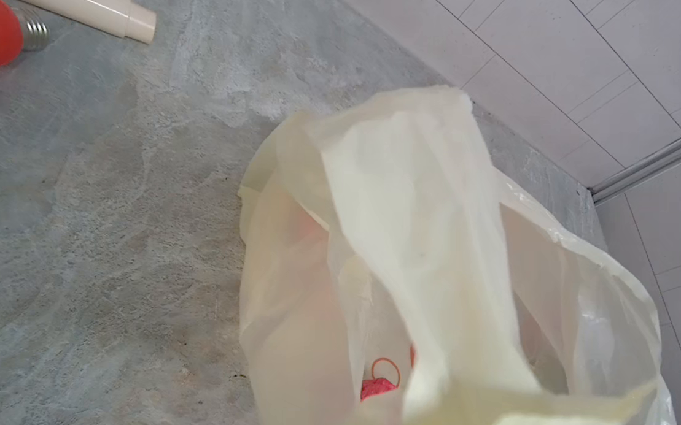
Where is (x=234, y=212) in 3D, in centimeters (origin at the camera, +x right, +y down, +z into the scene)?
(-8.9, 0.2, 35.8)

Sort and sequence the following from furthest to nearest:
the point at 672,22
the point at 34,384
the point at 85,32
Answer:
the point at 672,22
the point at 85,32
the point at 34,384

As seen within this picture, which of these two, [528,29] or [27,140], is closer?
[27,140]

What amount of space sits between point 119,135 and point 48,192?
0.214 feet

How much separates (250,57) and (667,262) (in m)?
0.877

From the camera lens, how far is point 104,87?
34.0 cm

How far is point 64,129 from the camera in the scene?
1.015ft

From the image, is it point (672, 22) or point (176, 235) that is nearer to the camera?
point (176, 235)

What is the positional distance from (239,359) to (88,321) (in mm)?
100

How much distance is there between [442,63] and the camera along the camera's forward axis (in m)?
0.732

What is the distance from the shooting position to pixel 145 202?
12.55 inches

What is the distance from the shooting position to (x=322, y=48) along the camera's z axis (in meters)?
0.524

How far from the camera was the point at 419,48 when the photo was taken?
0.709 meters

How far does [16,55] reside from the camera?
30.2 cm

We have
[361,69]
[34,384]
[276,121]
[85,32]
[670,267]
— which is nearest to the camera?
[34,384]

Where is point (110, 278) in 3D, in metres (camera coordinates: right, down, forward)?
(-0.152, 0.043, 0.283)

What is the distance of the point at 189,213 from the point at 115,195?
5.1 centimetres

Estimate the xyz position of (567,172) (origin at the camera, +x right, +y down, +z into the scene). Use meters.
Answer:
(0.524, -0.083, 0.925)

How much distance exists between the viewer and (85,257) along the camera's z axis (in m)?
0.281

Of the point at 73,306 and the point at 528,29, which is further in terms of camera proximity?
the point at 528,29

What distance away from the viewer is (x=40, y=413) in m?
0.233

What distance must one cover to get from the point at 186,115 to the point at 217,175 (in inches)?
2.23
